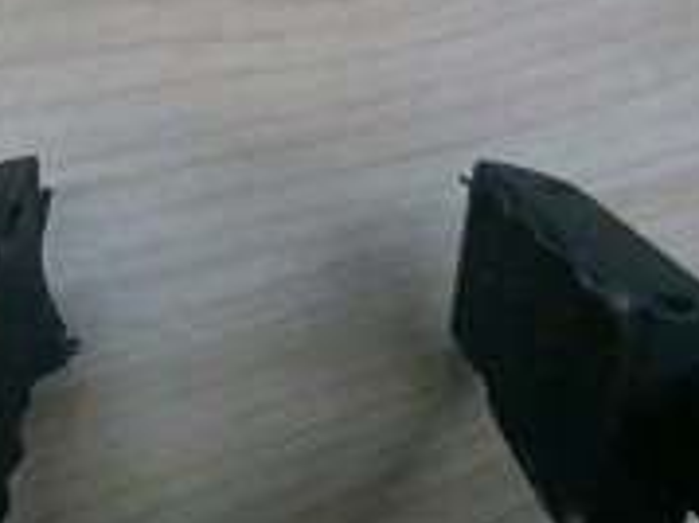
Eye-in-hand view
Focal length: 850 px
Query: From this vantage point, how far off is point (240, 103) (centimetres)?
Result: 12.7 centimetres.
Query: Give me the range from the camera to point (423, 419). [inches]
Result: 4.5 inches.
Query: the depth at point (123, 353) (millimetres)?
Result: 109 millimetres.
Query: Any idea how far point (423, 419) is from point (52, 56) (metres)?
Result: 0.076 metres.
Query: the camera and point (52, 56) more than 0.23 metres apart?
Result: No.
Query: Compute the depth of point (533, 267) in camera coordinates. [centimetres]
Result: 8.6 centimetres.
